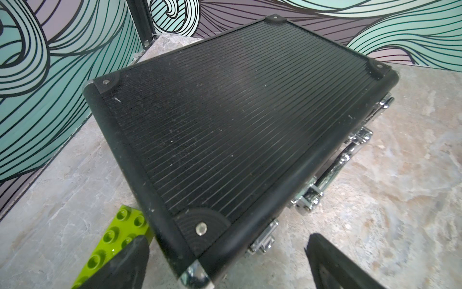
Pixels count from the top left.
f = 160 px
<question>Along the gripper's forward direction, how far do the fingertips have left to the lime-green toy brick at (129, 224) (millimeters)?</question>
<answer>Approximately 31 millimeters.</answer>
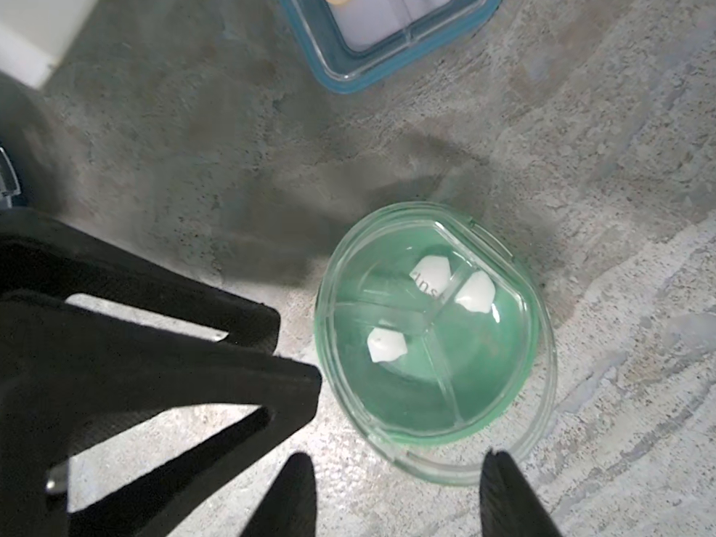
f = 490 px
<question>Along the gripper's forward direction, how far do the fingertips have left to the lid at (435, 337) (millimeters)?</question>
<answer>Approximately 72 millimeters.</answer>
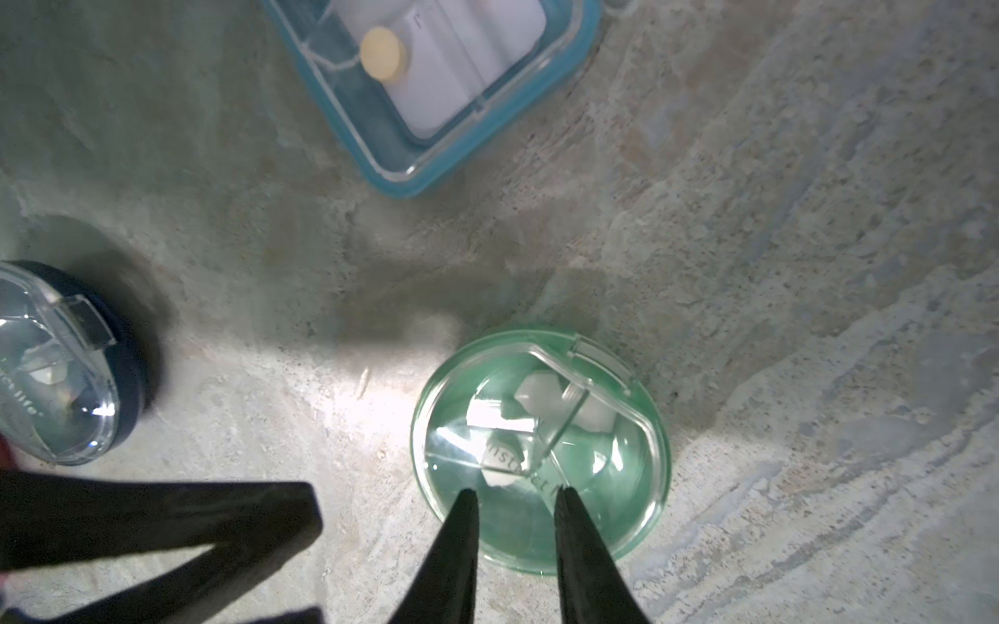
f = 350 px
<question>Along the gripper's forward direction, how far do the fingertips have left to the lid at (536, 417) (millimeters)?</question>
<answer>Approximately 21 millimeters.</answer>
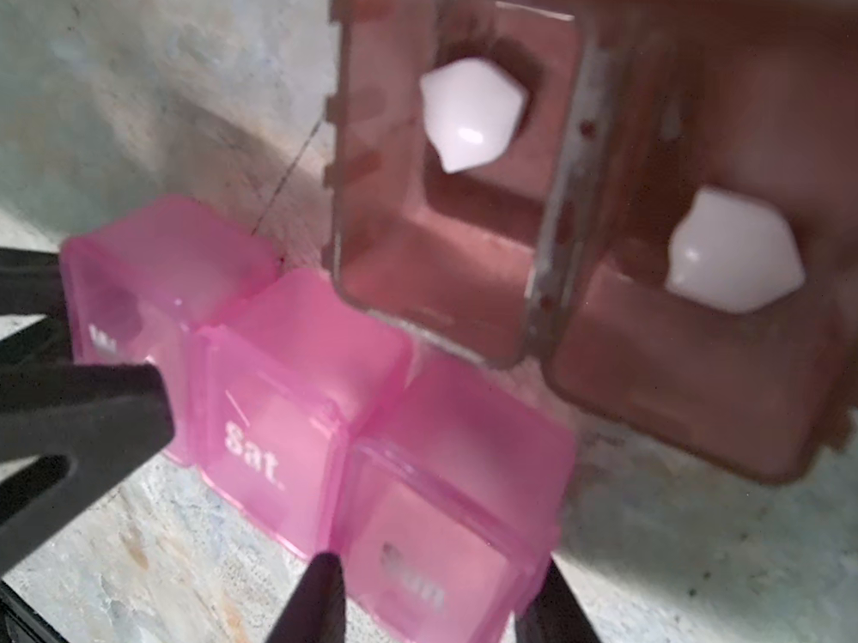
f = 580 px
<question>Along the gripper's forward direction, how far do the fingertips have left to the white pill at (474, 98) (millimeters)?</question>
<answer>Approximately 12 millimeters.</answer>
